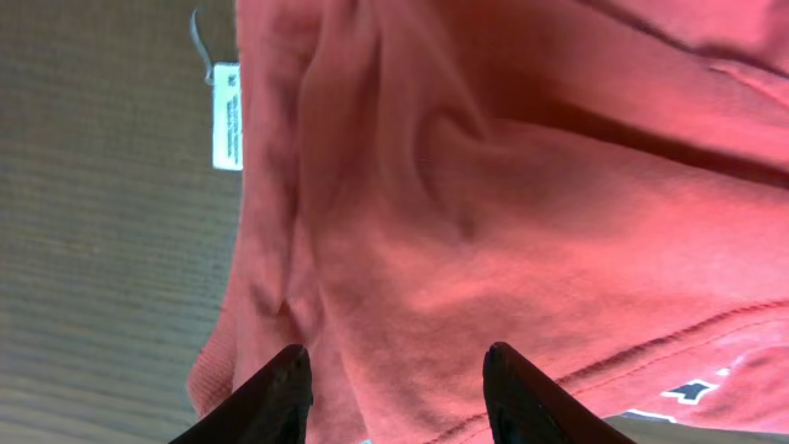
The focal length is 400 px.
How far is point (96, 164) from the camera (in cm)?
12.9
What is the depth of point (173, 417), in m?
0.153
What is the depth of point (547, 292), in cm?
13.0
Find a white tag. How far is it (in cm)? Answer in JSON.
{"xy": [226, 114], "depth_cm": 12.5}
